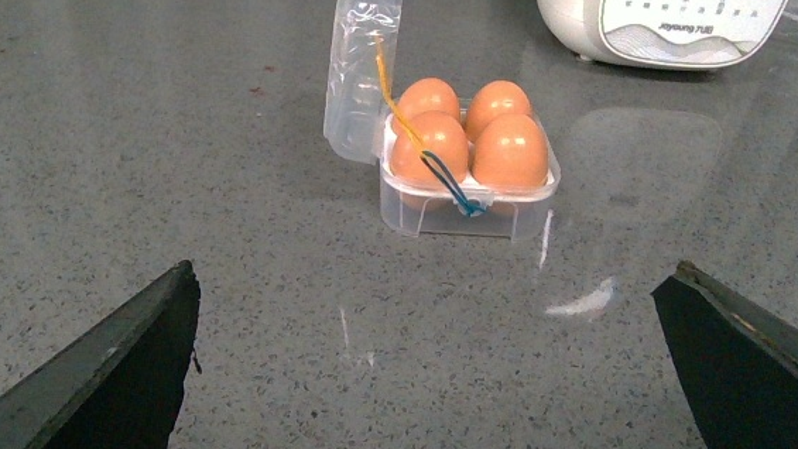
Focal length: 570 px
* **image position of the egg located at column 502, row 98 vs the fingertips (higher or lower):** higher
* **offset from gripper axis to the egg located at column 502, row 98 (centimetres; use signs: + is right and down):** [6.4, 6.2]
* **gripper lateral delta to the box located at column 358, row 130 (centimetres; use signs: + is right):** -1.9
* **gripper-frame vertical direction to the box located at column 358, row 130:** down
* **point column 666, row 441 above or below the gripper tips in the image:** below
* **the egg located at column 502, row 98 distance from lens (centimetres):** 33.0
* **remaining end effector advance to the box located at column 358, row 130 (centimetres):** 18.8
